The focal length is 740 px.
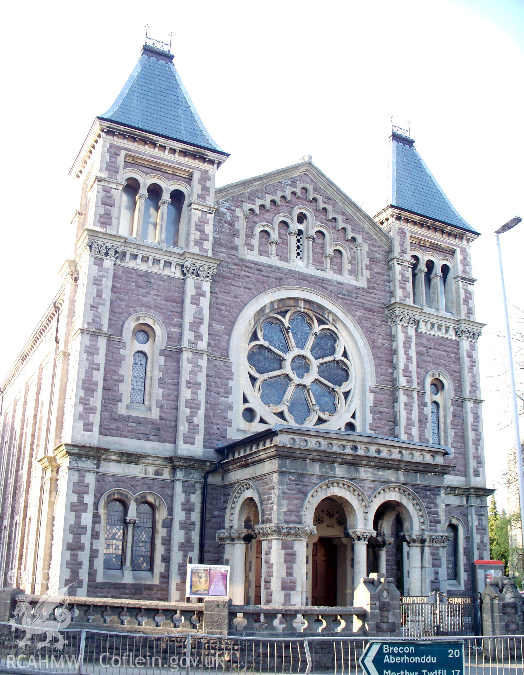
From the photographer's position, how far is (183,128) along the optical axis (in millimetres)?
27547

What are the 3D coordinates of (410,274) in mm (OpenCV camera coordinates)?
(6065, -2561, 30297)

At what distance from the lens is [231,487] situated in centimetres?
2316

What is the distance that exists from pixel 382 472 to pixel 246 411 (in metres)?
5.92

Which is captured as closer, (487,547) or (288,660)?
(288,660)

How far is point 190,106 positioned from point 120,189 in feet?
18.7

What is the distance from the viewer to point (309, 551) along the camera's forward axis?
2414 cm

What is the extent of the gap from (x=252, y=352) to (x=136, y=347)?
4.47m

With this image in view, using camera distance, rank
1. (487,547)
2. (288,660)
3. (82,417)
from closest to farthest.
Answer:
(288,660)
(82,417)
(487,547)

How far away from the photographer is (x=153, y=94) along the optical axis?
2833cm

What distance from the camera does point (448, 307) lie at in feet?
103

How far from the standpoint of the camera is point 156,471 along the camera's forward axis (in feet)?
76.2

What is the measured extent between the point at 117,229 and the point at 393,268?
11.5m

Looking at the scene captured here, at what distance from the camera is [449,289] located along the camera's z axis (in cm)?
3166

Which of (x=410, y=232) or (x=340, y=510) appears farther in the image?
(x=410, y=232)

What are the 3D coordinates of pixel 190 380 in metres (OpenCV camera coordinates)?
(-2.35, 1.41, 24.30)

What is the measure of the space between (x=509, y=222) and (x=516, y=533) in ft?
160

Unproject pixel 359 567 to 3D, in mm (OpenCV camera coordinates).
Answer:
(2740, 6432, 20750)

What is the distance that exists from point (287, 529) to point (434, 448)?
576cm

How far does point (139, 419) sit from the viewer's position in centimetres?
2353

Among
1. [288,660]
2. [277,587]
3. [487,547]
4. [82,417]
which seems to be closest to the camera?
[288,660]

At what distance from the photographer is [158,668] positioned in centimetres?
1548
